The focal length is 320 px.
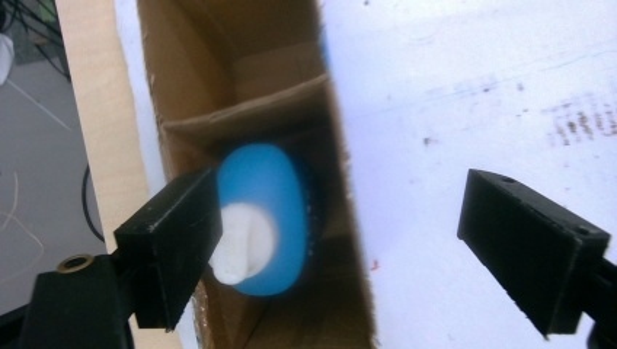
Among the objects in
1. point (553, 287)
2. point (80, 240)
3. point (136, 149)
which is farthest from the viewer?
point (80, 240)

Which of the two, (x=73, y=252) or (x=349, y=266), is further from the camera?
(x=73, y=252)

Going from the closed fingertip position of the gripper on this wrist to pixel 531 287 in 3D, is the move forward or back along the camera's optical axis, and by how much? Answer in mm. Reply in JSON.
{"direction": "back", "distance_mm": 40}

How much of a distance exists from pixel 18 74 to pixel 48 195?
45.8 cm

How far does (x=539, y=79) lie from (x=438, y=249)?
0.19 meters

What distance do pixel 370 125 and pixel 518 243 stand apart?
25.5 centimetres

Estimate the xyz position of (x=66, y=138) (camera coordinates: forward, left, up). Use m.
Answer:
(1.129, 0.874, 0.130)

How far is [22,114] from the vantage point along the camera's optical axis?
3.774 ft

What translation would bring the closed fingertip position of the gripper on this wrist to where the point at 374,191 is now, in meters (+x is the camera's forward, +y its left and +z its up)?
(0.208, -0.057, -0.009)

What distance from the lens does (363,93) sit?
32.4cm

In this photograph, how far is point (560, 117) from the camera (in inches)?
11.84

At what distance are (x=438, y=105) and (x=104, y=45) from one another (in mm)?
392

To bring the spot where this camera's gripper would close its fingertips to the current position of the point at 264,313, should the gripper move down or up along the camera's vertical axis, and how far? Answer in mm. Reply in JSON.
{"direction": "down", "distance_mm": 106}

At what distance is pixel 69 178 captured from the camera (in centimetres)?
112.6

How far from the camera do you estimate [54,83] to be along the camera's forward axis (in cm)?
113.5

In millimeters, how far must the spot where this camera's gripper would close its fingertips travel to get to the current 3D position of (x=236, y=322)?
147

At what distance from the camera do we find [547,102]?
302 mm

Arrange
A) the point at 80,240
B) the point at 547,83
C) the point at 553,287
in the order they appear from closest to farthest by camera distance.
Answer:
the point at 553,287 → the point at 547,83 → the point at 80,240

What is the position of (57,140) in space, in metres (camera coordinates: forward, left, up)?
(1.133, 0.910, 0.125)

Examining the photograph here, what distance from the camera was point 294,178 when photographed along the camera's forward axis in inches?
6.82

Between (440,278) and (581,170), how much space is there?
0.17 metres

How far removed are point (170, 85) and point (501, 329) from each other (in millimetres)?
360

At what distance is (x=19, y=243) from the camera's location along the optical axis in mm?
1156

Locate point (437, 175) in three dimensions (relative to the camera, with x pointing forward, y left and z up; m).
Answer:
(0.314, -0.128, 0.000)

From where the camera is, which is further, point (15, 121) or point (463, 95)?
point (15, 121)

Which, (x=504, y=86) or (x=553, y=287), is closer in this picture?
(x=553, y=287)

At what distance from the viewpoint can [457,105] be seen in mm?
312
